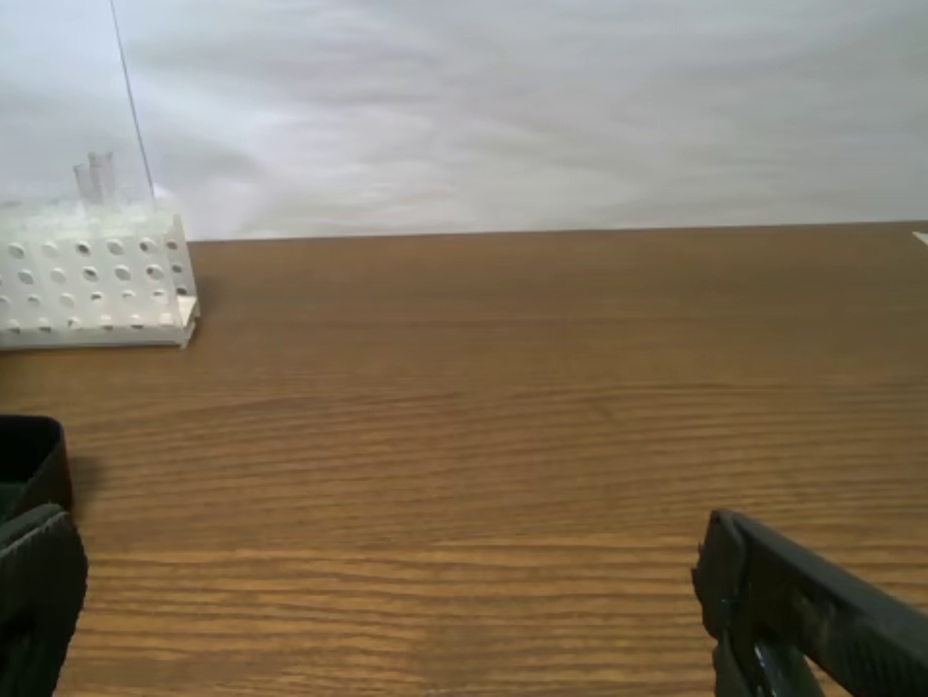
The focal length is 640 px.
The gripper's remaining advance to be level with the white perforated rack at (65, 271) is 31 cm.
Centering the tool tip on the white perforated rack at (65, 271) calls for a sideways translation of 24 cm to the left.
